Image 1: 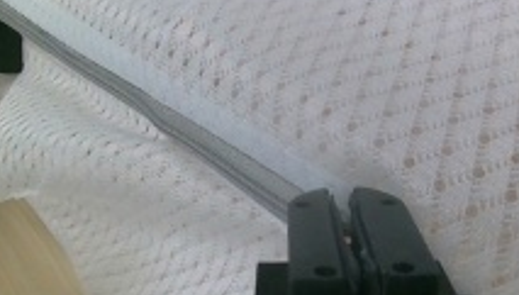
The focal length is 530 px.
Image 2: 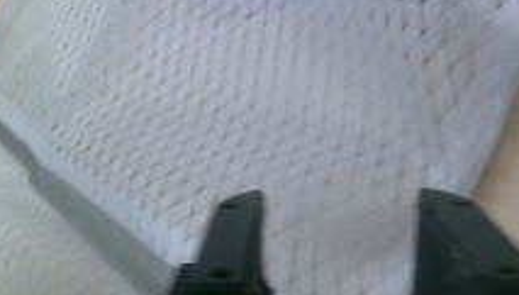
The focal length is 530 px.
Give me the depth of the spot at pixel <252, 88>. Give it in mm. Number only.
192
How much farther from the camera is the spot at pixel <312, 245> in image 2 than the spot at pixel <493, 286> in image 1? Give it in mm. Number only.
53
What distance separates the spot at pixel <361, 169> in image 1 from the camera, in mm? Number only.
117
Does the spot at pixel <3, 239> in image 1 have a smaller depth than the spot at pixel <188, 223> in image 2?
No.
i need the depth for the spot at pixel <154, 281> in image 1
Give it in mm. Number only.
160
